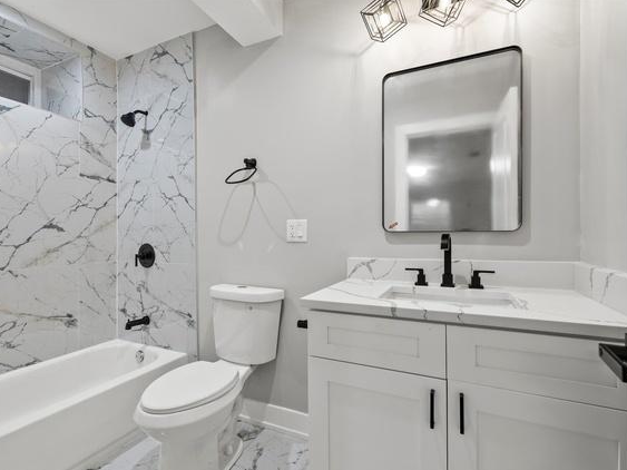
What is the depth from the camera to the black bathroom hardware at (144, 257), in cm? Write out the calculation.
Opposite edges: (145, 242), (145, 268)
Actual size parallel to the image plane ≈ 17.5 cm
Size in pixels = 268 - 242 = 26 px
Focal length ≈ 330 px
Depth = focal length * actual size / size in pixels = 330 * 17.5 / 26 = 222.1 cm
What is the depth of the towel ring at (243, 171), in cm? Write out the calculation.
Opposite edges: (255, 158), (229, 184)
Actual size parallel to the image plane ≈ 21.4 cm
Size in pixels = sqrt((255 - 229)^2 + (184 - 158)^2) = 37 px
Depth = focal length * actual size / size in pixels = 330 * 21.4 / 37 = 190.9 cm
